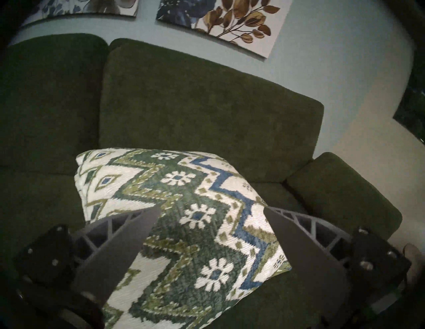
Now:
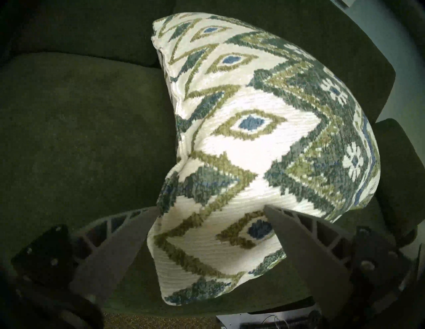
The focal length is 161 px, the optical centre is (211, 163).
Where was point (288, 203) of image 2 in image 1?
[150, 326]
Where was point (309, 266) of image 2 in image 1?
on the gripper
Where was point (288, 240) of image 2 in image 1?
on the gripper
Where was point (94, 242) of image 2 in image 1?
on the gripper
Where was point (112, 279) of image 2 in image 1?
on the gripper
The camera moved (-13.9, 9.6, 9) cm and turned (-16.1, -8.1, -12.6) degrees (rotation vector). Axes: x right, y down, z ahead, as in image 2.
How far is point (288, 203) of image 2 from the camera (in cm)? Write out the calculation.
Match in image 1: (150, 326)
Lens distortion: too large to triangulate
Estimated depth ≈ 11.5 cm
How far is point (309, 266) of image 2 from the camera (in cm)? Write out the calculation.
Match in image 1: it moves with the camera, so can't triangulate
Estimated depth ≈ 6.5 cm
